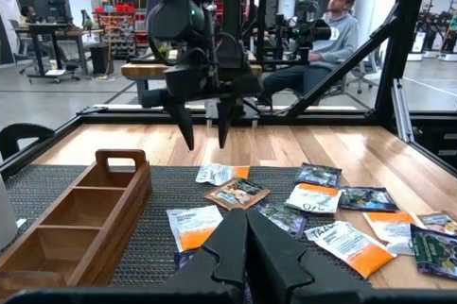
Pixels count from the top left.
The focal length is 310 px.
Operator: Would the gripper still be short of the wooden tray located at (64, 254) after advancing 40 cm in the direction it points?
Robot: No.
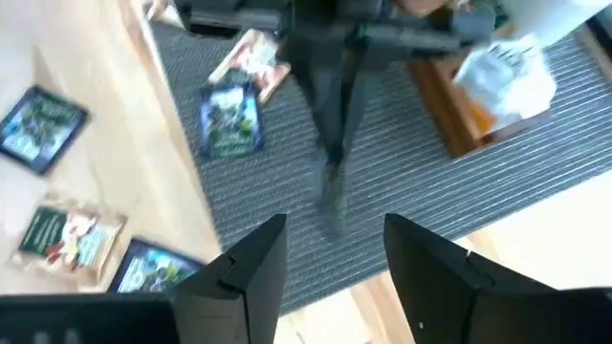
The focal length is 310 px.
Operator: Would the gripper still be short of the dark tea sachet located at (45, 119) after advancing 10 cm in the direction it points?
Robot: Yes.
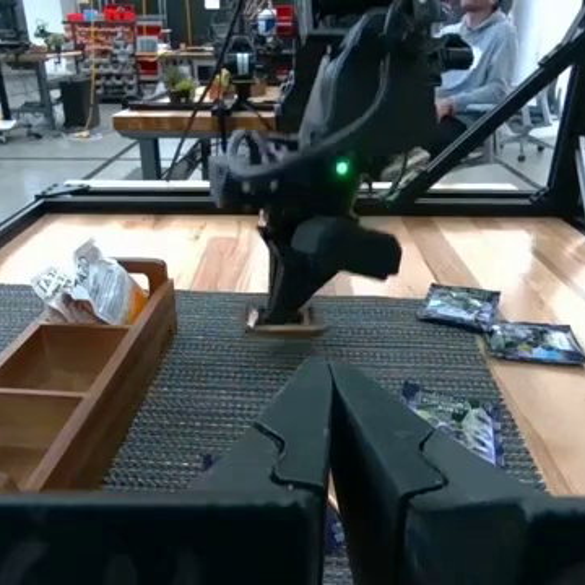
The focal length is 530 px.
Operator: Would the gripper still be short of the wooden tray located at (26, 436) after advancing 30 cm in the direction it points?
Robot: No.
